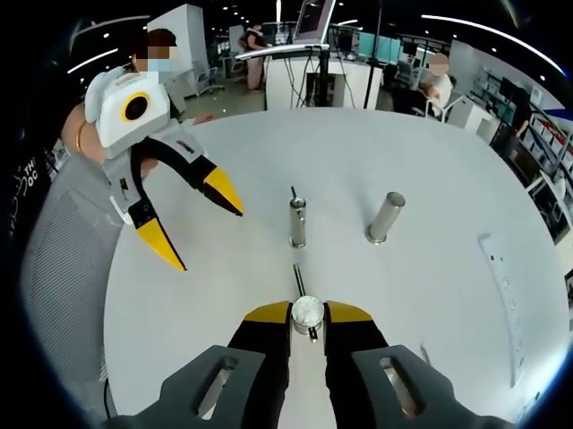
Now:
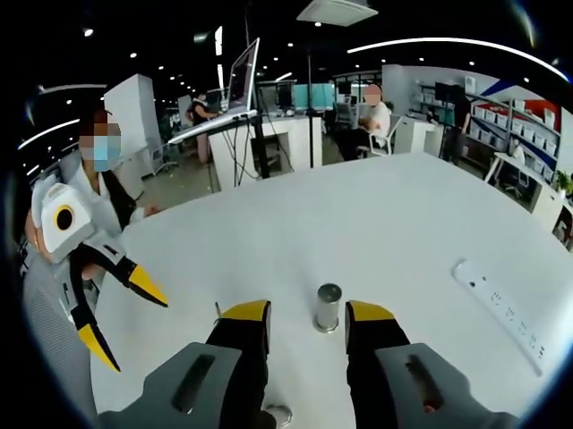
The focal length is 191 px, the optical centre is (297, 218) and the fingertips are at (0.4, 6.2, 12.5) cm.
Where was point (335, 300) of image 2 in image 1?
[399, 205]
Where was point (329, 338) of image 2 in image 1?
[379, 248]
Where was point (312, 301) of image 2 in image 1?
[366, 214]
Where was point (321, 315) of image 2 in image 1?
[374, 226]
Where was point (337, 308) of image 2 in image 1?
[395, 217]
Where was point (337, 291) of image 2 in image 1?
[401, 198]
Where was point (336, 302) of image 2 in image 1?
[399, 208]
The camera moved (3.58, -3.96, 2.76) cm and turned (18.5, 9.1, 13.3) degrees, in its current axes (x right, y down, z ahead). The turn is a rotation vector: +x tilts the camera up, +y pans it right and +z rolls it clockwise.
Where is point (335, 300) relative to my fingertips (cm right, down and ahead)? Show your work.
Match in image 1: (399, 205)
Lens distortion: too large to triangulate
Estimated depth: about 13.5 cm
Right of the camera: about 2.9 cm
Down from the camera: about 6.3 cm
From the fingertips = (right, down, depth) - fingertips = (2.9, 6.3, 13.5) - (0.4, 6.2, 12.5) = (2.5, 0.1, 1.0) cm
Between the fingers? maybe
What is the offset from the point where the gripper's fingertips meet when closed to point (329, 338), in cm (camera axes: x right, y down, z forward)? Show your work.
Match in image 1: (379, 248)
Lens distortion: too large to triangulate
Estimated depth: about 16.3 cm
Right of the camera: about 3.1 cm
Down from the camera: about 12.0 cm
From the fingertips = (right, down, depth) - fingertips = (3.1, 12.0, 16.3) - (0.4, 6.2, 12.5) = (2.7, 5.8, 3.8) cm
Between the fingers? no
